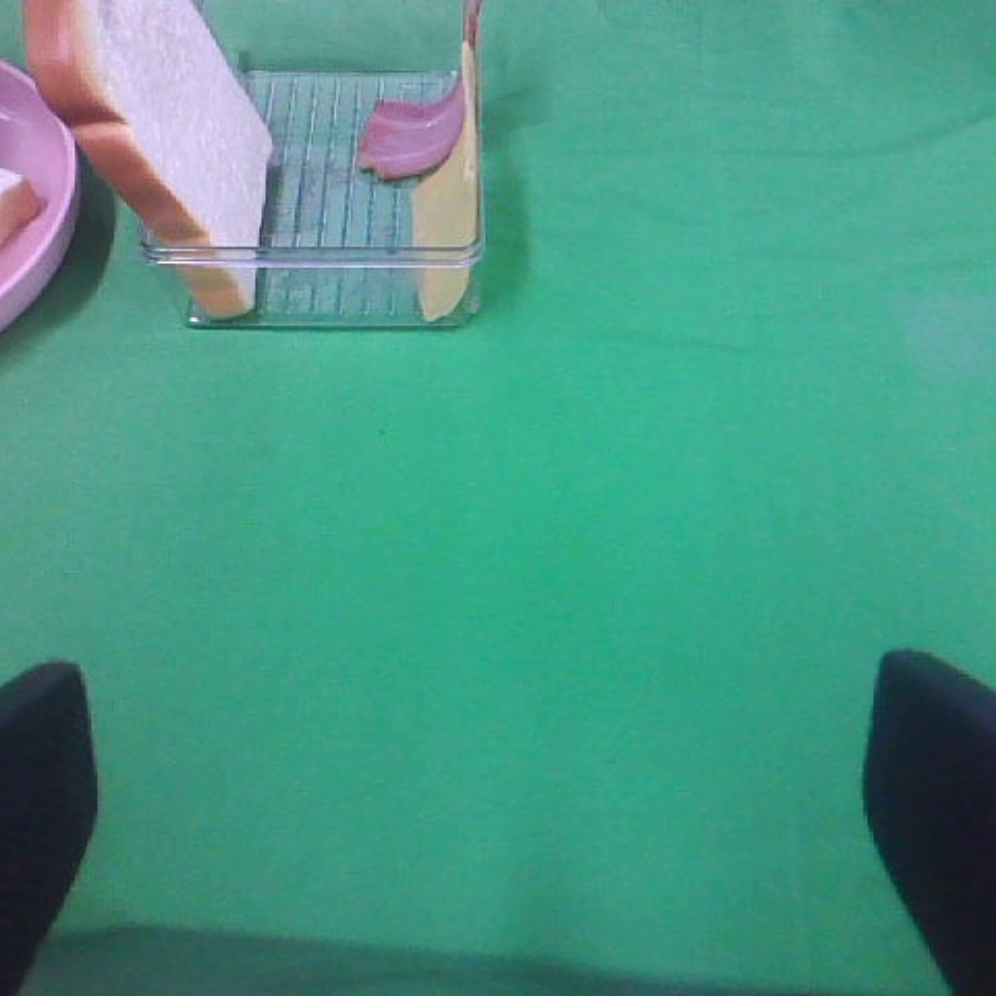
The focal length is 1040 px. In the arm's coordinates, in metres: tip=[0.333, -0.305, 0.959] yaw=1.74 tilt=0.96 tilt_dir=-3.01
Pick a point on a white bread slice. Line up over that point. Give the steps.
White bread slice: at (135, 73)
Spot straight below the gripper: (416, 993)
Error right in the picture ≈ -0.107 m
Error up in the picture ≈ 0.275 m
Picture right, in the arm's axes = (cos(yaw), sin(yaw)) = (cos(1.74), sin(1.74)) = (-0.168, 0.986)
Picture up, in the arm's axes = (-sin(yaw), cos(yaw)) = (-0.986, -0.168)
Move = error right × picture right + error up × picture up = -0.107 × (-0.168, 0.986) + 0.275 × (-0.986, -0.168) = (-0.253, -0.152) m
Target = tip + move = (0.333, -0.305) + (-0.253, -0.152) = (0.080, -0.457) m
Distance to move = √((-0.253)² + (-0.152)²) = 0.295 m
Lined up already (within 0.02 m)? 0.295 ≥ 0.02, so no
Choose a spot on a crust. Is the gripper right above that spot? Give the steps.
Crust: at (63, 63)
Spot straight below the gripper: (416, 993)
Error right in the picture ≈ -0.124 m
Error up in the picture ≈ 0.255 m
Picture right, in the arm's axes = (cos(yaw), sin(yaw)) = (cos(1.74), sin(1.74)) = (-0.168, 0.986)
Picture up, in the arm's axes = (-sin(yaw), cos(yaw)) = (-0.986, -0.168)
Move = error right × picture right + error up × picture up = -0.124 × (-0.168, 0.986) + 0.255 × (-0.986, -0.168) = (-0.231, -0.165) m
Target = tip + move = (0.333, -0.305) + (-0.231, -0.165) = (0.102, -0.470) m
Distance to move = √((-0.231)² + (-0.165)²) = 0.284 m
Lined up (within 0.02 m)? 0.284 ≥ 0.02, so no
